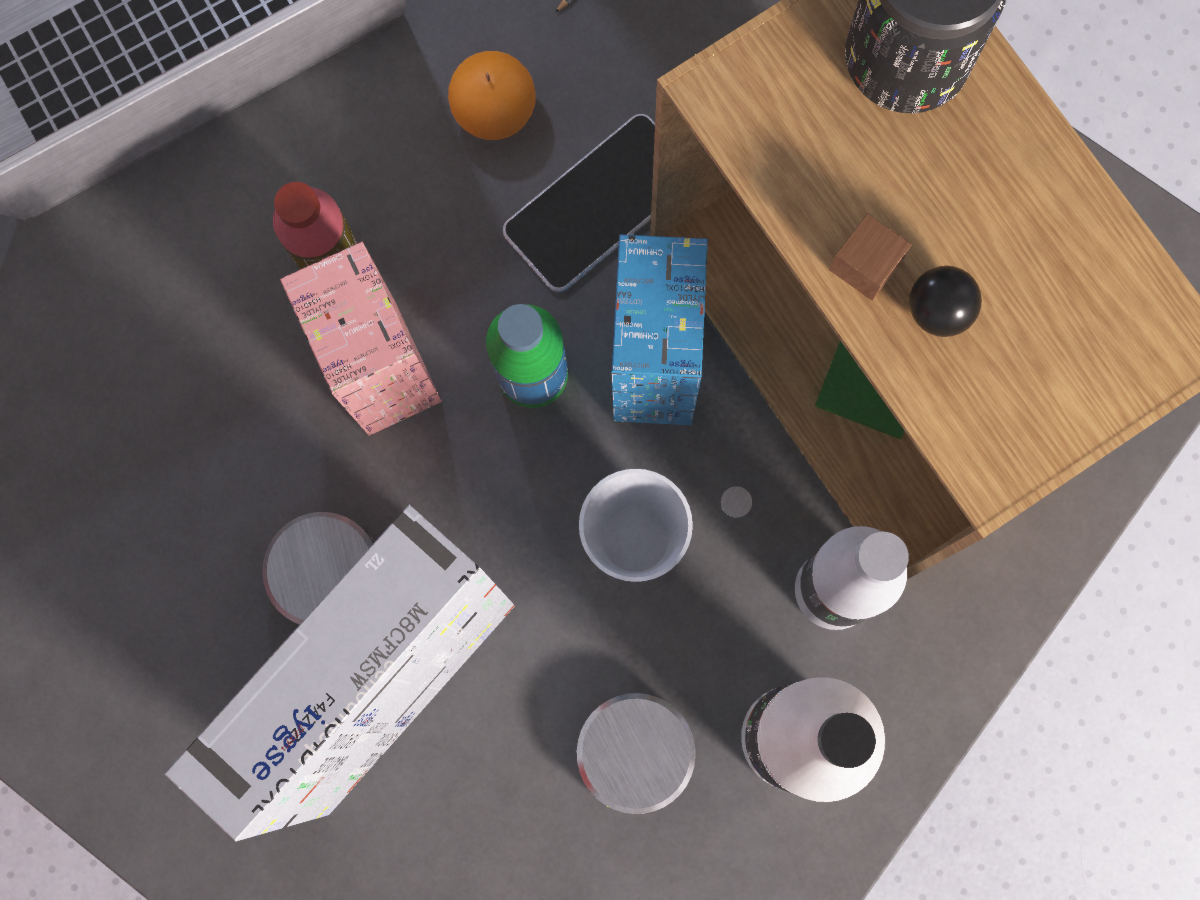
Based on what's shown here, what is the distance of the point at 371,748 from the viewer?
1098 millimetres

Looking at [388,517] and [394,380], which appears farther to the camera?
[388,517]

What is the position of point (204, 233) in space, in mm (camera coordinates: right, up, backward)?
(-308, 169, -1251)

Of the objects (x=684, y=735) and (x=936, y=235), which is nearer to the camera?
(x=936, y=235)

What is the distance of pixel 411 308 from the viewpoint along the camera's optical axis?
123.8cm

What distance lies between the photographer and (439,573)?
0.916 m

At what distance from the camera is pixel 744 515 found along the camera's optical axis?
3.948ft

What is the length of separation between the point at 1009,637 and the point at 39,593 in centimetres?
72.5

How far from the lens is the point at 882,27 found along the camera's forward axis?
33.47 inches

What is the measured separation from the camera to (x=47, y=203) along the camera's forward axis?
1231 mm

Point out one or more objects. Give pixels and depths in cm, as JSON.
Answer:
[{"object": "can", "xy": [636, 753], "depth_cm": 114.2}, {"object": "box", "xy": [360, 339], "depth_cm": 107.2}]

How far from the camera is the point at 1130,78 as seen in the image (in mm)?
2105

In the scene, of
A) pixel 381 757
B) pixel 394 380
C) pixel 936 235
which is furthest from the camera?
pixel 381 757

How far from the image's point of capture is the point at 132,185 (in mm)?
1259

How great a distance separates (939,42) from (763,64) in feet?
0.431

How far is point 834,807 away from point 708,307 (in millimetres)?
384

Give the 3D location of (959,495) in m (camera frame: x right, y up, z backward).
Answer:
(0.201, -0.025, -0.898)

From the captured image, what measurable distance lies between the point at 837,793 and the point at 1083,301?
0.328 m
